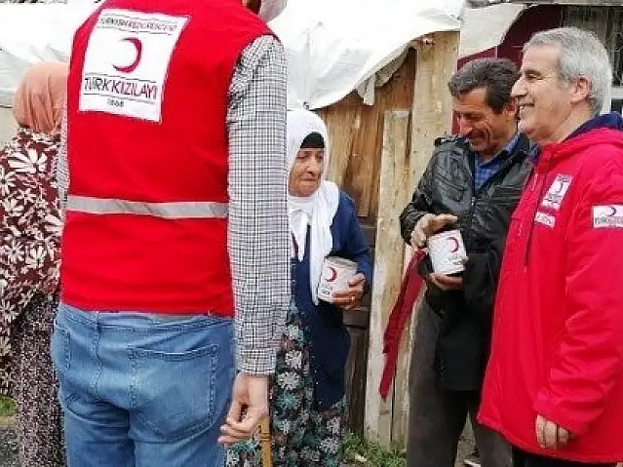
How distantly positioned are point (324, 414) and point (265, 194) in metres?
1.95

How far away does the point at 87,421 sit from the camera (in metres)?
2.15

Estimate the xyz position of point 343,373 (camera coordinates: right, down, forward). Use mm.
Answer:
(137, 600, 3705)

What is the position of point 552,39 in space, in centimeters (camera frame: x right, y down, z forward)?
(77, -62, 281)

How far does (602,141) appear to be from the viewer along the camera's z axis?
8.60 feet

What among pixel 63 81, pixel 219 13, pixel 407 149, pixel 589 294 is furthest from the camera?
pixel 407 149

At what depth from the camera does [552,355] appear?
264 cm

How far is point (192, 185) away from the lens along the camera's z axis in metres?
1.99

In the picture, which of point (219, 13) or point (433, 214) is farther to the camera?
point (433, 214)

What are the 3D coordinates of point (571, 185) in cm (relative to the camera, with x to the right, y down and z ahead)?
(77, -14, 259)

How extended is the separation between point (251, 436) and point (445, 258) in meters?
1.46

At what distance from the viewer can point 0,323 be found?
353 cm

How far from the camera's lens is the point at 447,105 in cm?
436

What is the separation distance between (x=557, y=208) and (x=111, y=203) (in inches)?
53.0

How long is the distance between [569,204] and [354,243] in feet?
4.41

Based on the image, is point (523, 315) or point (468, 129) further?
point (468, 129)

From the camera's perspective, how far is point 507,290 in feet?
9.33

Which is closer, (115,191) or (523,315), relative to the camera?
(115,191)

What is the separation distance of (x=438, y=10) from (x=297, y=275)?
1910 mm

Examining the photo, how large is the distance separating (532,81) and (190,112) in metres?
1.31

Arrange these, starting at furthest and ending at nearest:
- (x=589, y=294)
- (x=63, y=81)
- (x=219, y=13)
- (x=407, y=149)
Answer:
(x=407, y=149) → (x=63, y=81) → (x=589, y=294) → (x=219, y=13)

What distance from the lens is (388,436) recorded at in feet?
15.2

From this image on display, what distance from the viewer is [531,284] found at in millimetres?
2699
